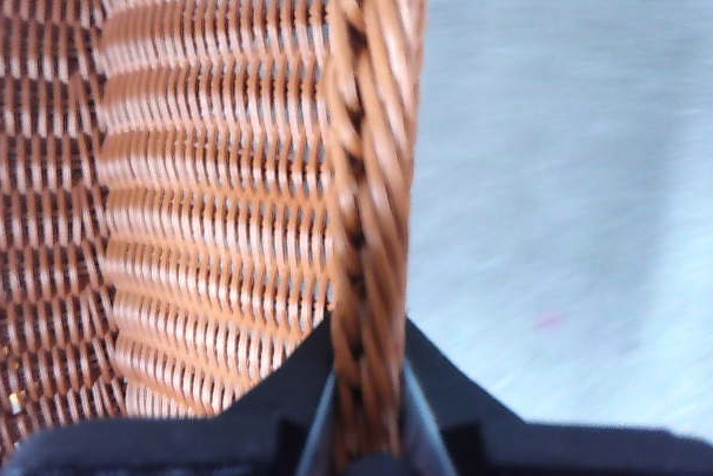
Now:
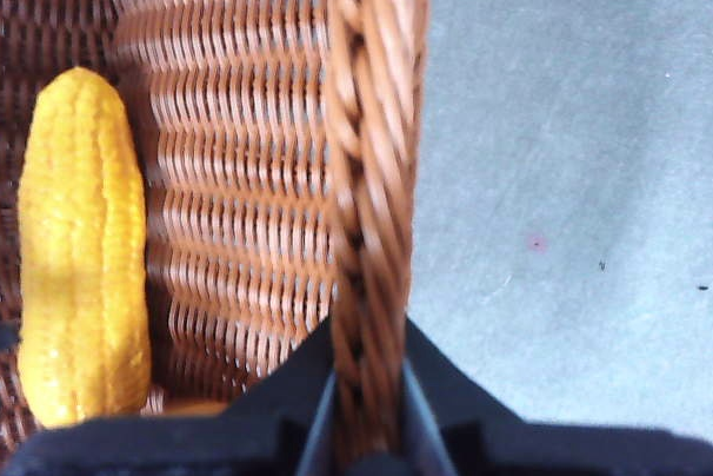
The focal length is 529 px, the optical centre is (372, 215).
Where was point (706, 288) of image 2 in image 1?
out of view
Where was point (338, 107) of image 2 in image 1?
moved
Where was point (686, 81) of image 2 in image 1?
out of view
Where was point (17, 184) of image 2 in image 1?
out of view
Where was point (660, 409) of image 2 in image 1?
out of view
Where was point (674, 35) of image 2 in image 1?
[695, 61]
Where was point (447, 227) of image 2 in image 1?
[439, 308]
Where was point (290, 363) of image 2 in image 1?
on the gripper
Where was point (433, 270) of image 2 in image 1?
hidden
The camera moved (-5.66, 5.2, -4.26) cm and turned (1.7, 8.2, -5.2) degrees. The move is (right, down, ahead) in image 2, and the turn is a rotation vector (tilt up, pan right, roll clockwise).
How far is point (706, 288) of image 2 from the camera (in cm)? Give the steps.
Match in image 1: out of view, so can't triangulate
Depth by eye ≈ 30.0 cm
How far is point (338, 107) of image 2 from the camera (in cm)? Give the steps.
Match in image 1: it moved, so can't triangulate
Depth by eye ≈ 9.1 cm
